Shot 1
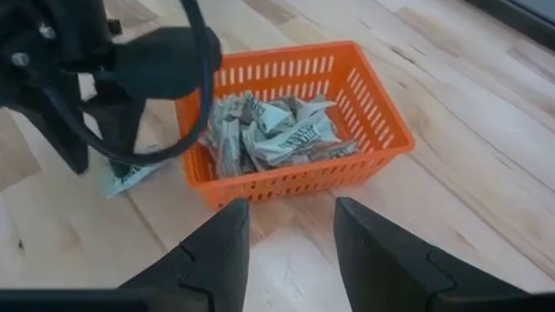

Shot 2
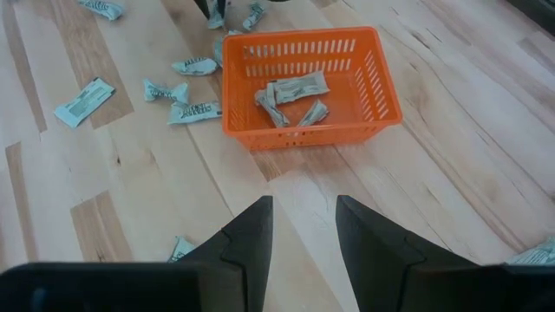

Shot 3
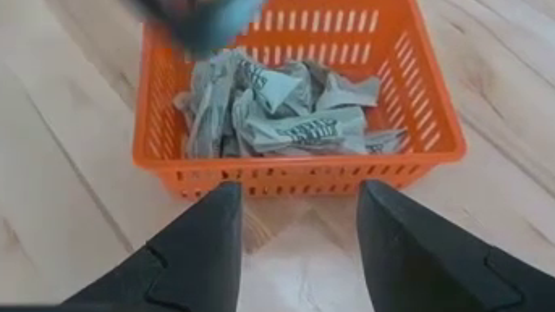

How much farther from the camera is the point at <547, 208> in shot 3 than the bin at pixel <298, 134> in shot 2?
5.2 cm

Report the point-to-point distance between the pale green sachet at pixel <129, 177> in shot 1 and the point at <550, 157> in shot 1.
around 35.3 cm

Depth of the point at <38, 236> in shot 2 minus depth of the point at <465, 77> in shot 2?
around -6.9 cm

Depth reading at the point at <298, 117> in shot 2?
around 30.5 cm

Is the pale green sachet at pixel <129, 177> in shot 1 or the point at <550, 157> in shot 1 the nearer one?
the pale green sachet at pixel <129, 177> in shot 1

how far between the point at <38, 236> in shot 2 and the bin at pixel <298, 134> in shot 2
around 25.7 cm

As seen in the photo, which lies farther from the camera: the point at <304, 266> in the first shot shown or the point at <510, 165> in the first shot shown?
the point at <510, 165> in the first shot shown

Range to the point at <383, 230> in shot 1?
around 8.5 cm

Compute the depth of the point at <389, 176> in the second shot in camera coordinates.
around 27.9 cm

